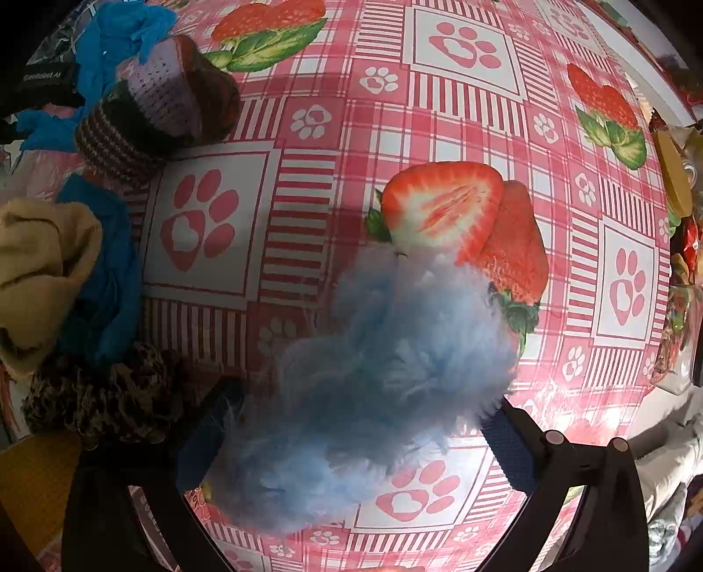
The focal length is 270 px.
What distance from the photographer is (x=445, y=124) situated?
0.625ft

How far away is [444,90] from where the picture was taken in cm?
18.7

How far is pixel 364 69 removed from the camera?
0.603ft

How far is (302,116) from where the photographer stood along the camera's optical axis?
187mm

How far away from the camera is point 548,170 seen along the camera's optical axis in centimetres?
19.4

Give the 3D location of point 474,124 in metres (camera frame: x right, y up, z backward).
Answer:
(0.109, 0.159, -0.190)

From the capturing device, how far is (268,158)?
0.621 ft

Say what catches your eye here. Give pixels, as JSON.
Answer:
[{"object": "blue fluff", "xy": [377, 387]}]

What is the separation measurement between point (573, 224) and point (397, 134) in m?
0.194

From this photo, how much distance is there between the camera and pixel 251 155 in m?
0.189

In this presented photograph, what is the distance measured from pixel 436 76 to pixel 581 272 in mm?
240

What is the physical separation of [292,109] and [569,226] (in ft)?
0.923

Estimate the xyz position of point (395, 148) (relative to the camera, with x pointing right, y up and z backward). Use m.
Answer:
(0.033, 0.122, -0.192)

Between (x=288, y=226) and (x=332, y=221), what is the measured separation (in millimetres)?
34

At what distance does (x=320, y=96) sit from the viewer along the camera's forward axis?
0.610ft
